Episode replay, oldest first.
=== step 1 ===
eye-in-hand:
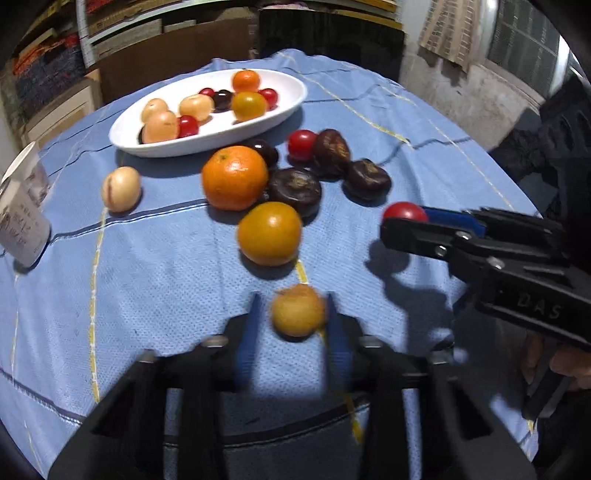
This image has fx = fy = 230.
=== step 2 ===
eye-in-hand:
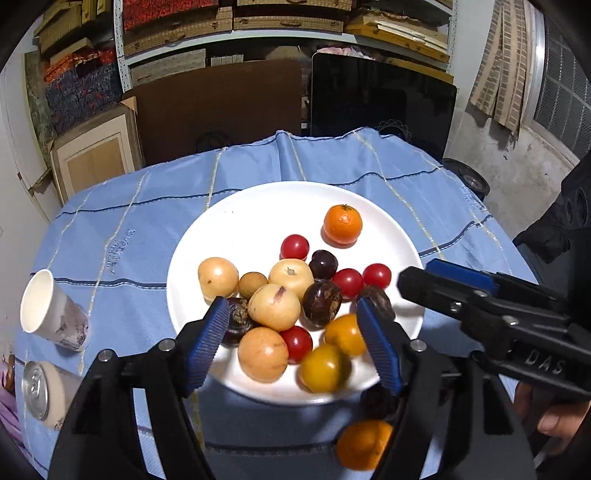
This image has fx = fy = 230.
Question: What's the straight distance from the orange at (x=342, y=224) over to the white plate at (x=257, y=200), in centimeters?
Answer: 11.3 cm.

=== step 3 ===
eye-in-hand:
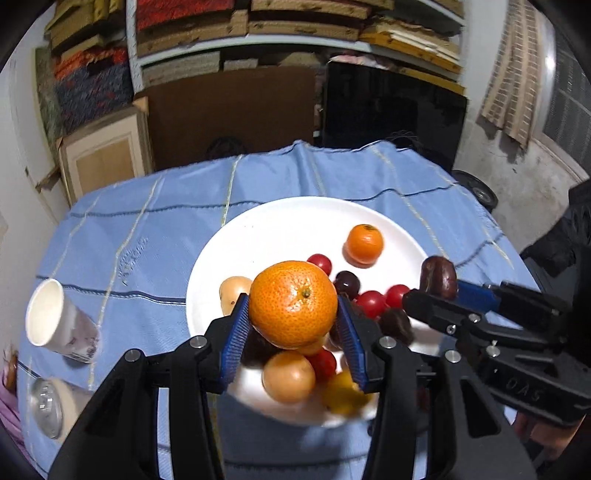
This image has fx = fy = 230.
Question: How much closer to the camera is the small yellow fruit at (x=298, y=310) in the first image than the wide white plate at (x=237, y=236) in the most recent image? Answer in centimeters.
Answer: 15.1 cm.

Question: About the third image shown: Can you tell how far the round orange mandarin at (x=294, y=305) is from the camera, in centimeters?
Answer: 9.8 cm.

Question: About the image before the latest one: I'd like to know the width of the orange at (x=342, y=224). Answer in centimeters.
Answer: 4.4 cm.

